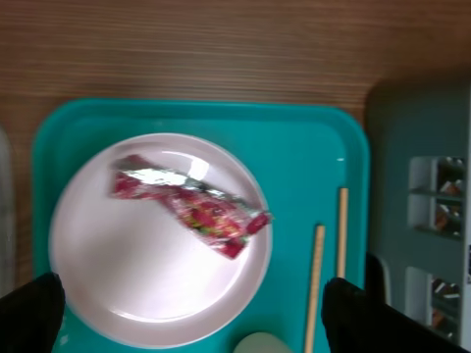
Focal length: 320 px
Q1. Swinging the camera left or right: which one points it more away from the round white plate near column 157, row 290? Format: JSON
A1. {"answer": "right"}

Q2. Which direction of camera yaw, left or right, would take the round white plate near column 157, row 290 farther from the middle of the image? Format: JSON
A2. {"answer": "right"}

